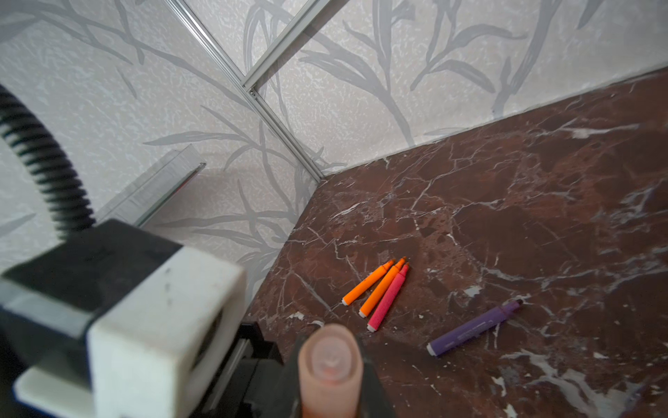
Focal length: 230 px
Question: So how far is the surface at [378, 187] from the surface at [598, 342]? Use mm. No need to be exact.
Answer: Approx. 455 mm

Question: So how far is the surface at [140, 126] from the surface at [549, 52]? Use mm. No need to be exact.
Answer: Approx. 883 mm

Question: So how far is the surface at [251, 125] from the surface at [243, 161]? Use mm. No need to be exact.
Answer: Approx. 122 mm

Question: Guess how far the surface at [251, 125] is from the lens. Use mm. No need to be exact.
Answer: Approx. 789 mm

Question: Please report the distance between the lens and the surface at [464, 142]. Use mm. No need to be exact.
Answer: Approx. 520 mm

